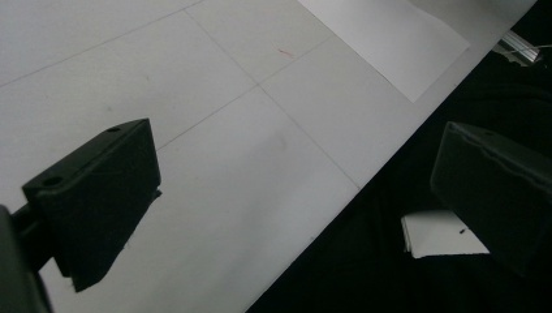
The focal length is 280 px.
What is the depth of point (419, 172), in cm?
24.5
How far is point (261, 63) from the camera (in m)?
0.224
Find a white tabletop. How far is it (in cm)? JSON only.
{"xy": [215, 162], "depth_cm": 18.4}
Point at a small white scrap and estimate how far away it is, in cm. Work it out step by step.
Location: (440, 235)
Edge pixels: (443, 210), (446, 254)
Apparent size = sqrt((446 - 443)^2 + (254 - 210)^2) = 44 px
Actual size ≈ 3.5 cm
Distance = focal length * actual size / apparent size = 280 * 3.5 / 44 = 22.3 cm
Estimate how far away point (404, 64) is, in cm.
25.6
